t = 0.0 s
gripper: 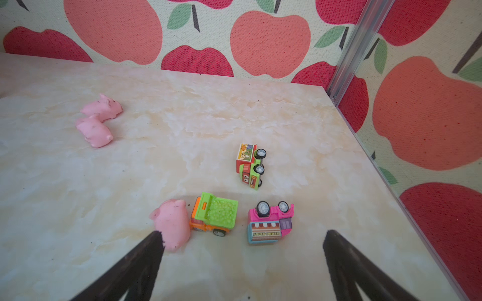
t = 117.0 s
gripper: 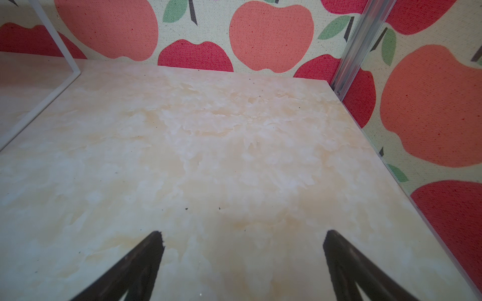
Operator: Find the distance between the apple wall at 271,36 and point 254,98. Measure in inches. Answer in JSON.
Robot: {"estimate_in": 6.1}
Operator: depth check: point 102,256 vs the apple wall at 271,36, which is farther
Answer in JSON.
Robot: {"estimate": "apple wall at 271,36"}
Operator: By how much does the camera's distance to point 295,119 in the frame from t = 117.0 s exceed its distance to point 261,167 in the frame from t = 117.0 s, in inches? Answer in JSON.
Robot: {"estimate_in": 3.0}
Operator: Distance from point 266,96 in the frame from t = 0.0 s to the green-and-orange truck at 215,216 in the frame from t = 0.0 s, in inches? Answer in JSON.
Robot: {"estimate_in": 11.0}
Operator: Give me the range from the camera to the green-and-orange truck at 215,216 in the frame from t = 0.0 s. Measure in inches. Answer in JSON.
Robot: {"estimate_in": 6.4}
